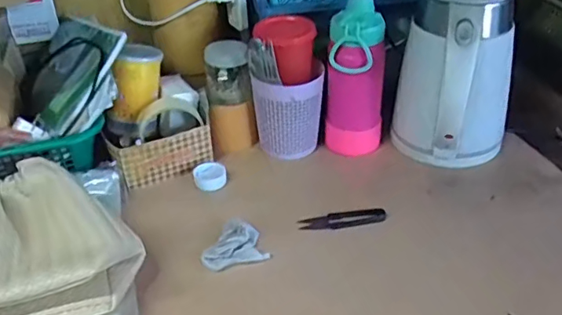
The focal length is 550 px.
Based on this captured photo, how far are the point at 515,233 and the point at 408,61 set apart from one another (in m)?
0.259

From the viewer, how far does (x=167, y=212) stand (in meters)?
0.657

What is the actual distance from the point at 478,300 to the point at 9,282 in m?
0.449

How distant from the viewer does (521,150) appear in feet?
2.513

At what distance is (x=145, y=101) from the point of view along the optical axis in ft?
2.416

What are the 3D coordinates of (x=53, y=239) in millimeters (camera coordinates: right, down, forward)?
(-225, 81, 541)

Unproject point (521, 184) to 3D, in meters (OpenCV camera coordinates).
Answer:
(0.311, 0.035, 0.705)

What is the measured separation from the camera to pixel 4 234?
53.0 cm

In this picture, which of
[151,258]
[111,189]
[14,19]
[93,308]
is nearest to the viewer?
[93,308]

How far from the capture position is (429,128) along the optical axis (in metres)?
0.719

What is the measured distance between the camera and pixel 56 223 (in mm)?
555

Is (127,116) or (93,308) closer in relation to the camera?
(93,308)

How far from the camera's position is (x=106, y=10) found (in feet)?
2.756

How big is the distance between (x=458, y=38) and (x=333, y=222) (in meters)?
0.253

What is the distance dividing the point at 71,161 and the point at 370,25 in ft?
1.344

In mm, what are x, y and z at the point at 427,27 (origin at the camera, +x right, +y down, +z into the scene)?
(190, -170, 710)

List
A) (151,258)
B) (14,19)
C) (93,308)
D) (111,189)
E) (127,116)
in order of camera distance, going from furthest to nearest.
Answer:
(14,19), (127,116), (111,189), (151,258), (93,308)

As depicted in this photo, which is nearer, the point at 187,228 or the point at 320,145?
the point at 187,228

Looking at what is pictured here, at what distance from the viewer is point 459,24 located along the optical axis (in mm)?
609

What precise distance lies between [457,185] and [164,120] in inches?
15.86

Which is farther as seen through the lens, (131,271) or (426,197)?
(426,197)

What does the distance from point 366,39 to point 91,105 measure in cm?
34.6

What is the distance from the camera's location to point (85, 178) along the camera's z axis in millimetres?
681
